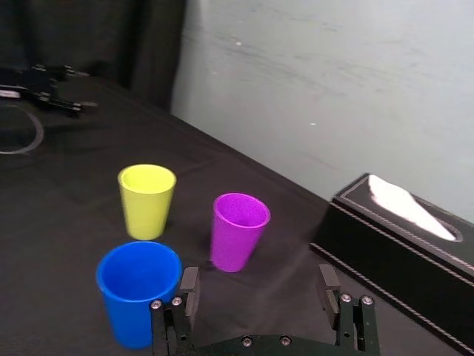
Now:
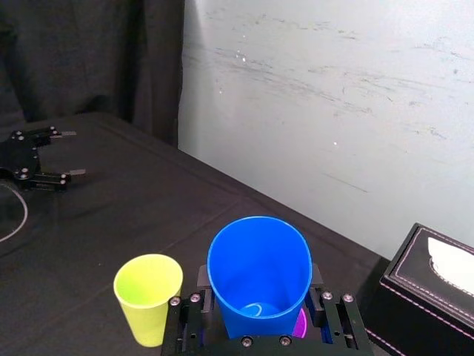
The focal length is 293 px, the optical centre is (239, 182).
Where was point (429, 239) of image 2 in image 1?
[372, 177]
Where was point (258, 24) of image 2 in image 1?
[254, 12]
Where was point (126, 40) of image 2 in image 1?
[132, 12]
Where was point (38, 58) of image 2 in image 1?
[48, 18]
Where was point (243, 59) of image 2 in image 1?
[238, 43]
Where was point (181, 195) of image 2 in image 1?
[173, 147]
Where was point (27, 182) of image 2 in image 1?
[46, 104]
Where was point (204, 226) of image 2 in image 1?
[192, 170]
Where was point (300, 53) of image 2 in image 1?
[288, 41]
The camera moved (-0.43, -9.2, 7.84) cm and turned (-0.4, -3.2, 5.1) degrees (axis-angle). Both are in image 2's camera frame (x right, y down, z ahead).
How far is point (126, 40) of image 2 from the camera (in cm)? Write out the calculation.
In image 1: (132, 12)
Lens distortion: small
Corrected for the turn = (132, 12) rotated by (0.4, 3.2, -5.1) degrees = (135, 22)
Parallax in y = 22 − 40 = -18 px
Pixels from centre = 22 − 182 = -160 px
Depth = (focal length × move down − pixels from centre × move ahead) / parallax = (293 × (-9.2) − (-160) × 7.84) / (-18) = (-2695.6 − (-1254.4)) / (-18) = -1441.2 / (-18) = 80.1 cm
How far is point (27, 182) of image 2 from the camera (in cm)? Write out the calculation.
In image 1: (46, 104)
Lens distortion: small
Corrected for the turn = (46, 104) rotated by (0.4, 3.2, -5.1) degrees = (62, 121)
Parallax in y = 121 − 182 = -61 px
Pixels from centre = 121 − 182 = -61 px
Depth = (focal length × move down − pixels from centre × move ahead) / parallax = (293 × (-9.2) − (-61) × 7.84) / (-61) = (-2695.6 − (-478.24)) / (-61) = -2217.36 / (-61) = 36.4 cm
